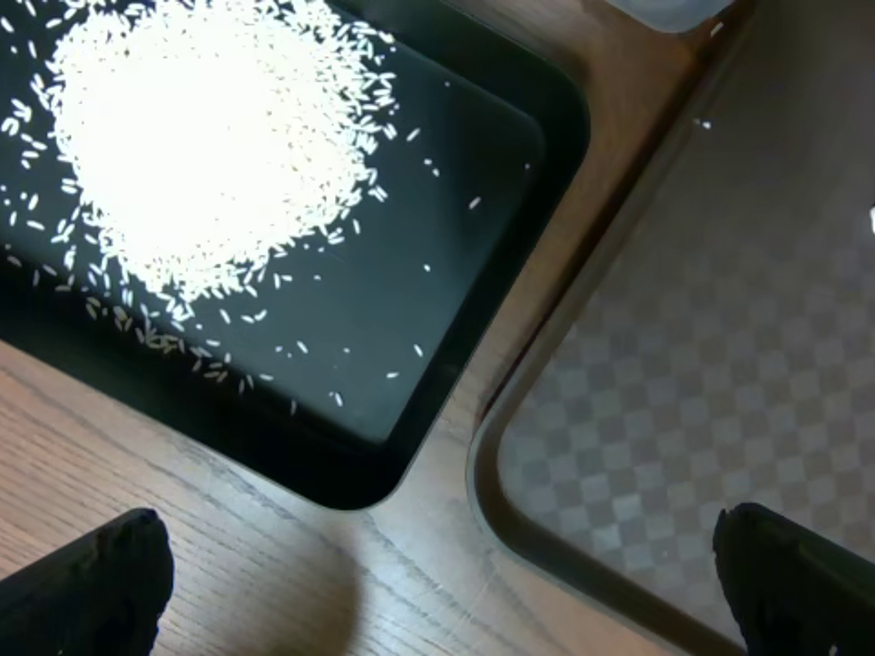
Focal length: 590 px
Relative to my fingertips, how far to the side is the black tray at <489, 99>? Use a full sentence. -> The left/right displacement of the black tray at <489, 99> relative to the tool tip is 0.8 inches to the right.
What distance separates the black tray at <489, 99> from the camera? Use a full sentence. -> The black tray at <489, 99> has a depth from the camera of 9.7 inches.
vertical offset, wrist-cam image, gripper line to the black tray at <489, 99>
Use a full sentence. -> Aligning the fingers with the black tray at <489, 99>, as seen in the wrist camera, takes a vertical move of 2.0 inches up.
